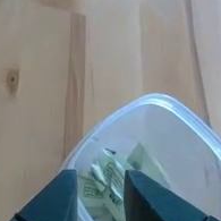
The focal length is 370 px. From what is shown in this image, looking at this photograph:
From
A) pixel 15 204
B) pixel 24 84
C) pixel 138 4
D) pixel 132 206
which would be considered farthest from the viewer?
pixel 138 4

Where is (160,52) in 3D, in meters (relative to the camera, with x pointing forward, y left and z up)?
(0.289, -0.037, 0.044)

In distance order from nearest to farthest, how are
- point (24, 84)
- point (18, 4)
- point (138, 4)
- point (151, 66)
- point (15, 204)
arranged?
point (15, 204)
point (24, 84)
point (18, 4)
point (151, 66)
point (138, 4)

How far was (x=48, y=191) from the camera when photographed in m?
0.087

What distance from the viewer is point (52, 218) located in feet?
0.239

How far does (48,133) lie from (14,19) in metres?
0.086

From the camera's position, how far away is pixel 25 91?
0.747 feet

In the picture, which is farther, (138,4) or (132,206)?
(138,4)

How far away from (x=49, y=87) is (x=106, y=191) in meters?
0.082

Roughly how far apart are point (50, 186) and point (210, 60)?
24.2 cm

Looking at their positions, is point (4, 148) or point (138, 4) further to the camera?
point (138, 4)

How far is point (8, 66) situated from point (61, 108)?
4.3 centimetres

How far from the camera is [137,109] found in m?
0.189

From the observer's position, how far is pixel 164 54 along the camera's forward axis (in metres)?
0.289

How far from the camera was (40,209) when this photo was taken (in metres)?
0.077

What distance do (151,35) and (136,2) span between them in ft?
0.107

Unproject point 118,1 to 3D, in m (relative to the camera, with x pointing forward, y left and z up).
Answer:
(0.297, -0.005, 0.085)

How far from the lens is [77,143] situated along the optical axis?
0.225 meters

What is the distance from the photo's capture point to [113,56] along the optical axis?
26.9 cm

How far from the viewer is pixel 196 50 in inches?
12.05

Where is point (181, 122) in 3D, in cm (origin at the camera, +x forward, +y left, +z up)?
(19.9, -3.7, -0.7)

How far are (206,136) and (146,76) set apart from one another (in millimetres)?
87
